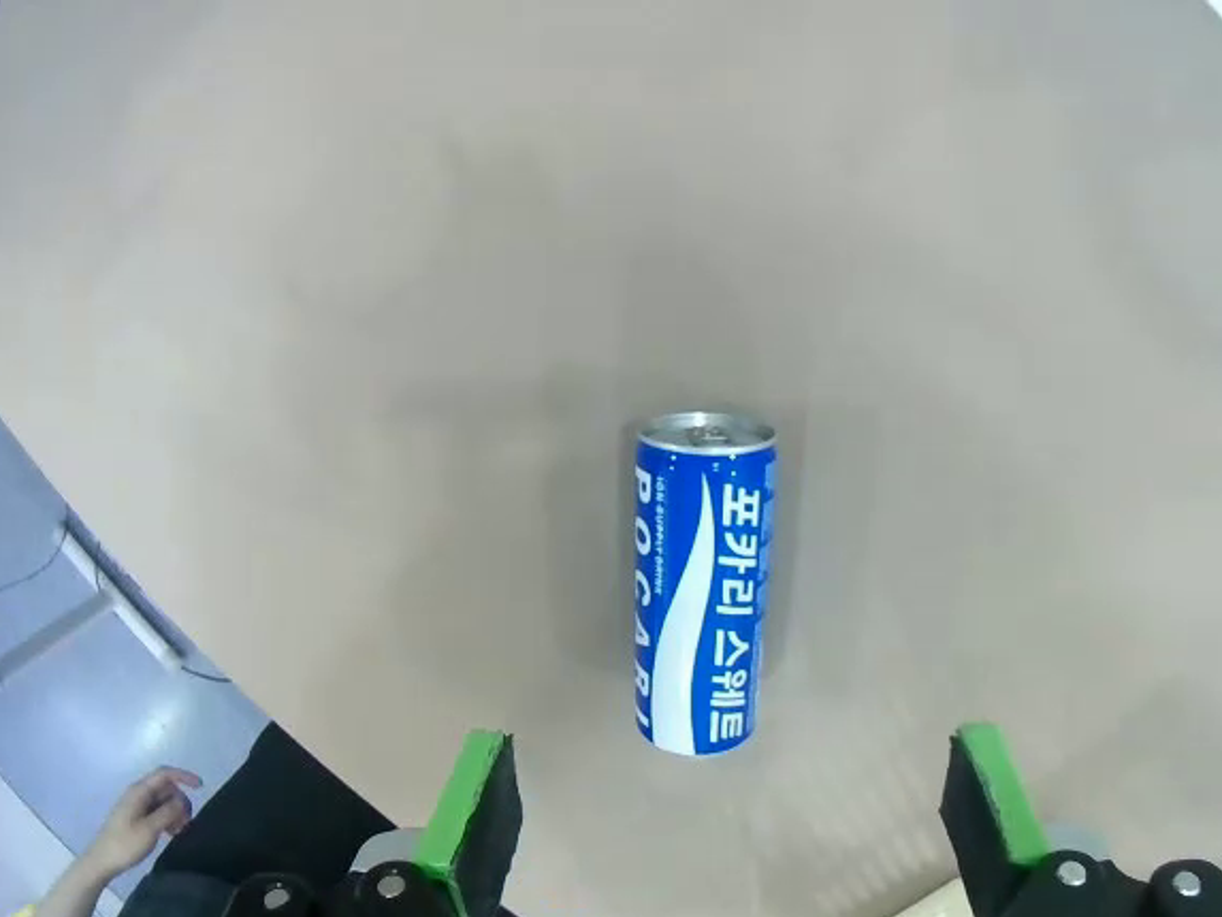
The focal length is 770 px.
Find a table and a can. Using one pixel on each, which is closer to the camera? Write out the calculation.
Table: pixel (419, 320), depth ~ 31.1 cm
Can: pixel (709, 610), depth ~ 27.8 cm
Compare the depths: 27.8 < 31.1
Answer: can
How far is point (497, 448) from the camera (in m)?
0.327
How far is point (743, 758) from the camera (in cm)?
36.3
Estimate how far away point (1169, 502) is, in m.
0.282
